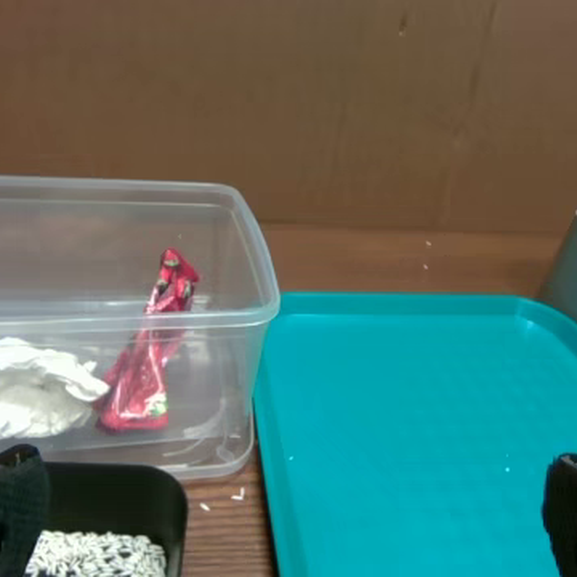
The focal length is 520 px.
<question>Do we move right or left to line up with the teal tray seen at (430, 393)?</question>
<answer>Horizontally, the teal tray is offset from the gripper to the right.</answer>
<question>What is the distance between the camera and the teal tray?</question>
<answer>Along the camera's viewing axis, the teal tray is 38.3 centimetres out.</answer>
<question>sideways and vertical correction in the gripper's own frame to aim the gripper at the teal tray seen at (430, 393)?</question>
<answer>To center the teal tray seen at (430, 393) on the tool axis, the gripper moves 9.7 centimetres to the right and 16.5 centimetres down.</answer>
